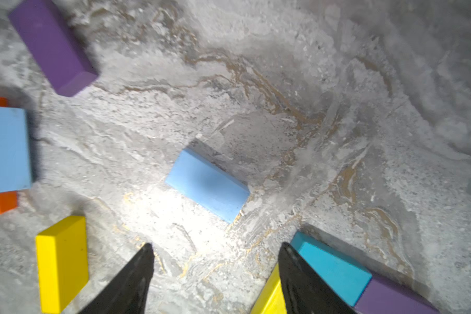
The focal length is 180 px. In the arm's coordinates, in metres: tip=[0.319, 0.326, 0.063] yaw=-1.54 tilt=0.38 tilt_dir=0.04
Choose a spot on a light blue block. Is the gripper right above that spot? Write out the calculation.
Light blue block: at (208, 185)
Where the gripper would land: (220, 221)
Error right in the image ≈ -0.009 m
Error up in the image ≈ 0.026 m
Image right, in the arm's axes = (cos(yaw), sin(yaw)) = (cos(-1.54), sin(-1.54)) = (0.031, -1.000)
Image up, in the arm's axes = (-sin(yaw), cos(yaw)) = (1.000, 0.031)
Move = error right × image right + error up × image up = -0.009 × (0.031, -1.000) + 0.026 × (1.000, 0.031) = (0.026, 0.010) m
New position = tip + move = (0.319, 0.326) + (0.026, 0.010) = (0.345, 0.336) m
Length of the move = √(0.026² + 0.010²) = 0.028 m
Lined up (within 0.02 m)? 0.028 ≥ 0.02, so no
